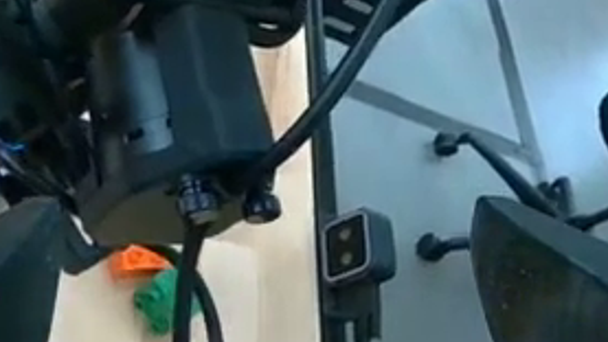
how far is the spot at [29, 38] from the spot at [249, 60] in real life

Around 10.1 cm.

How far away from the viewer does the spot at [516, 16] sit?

The depth is 269.2 cm.

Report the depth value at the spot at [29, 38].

Estimated at 27.0 cm.

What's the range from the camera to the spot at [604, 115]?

I'd say 162.0 cm.

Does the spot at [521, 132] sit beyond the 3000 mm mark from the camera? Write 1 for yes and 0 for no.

0

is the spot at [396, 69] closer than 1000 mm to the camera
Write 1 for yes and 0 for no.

0

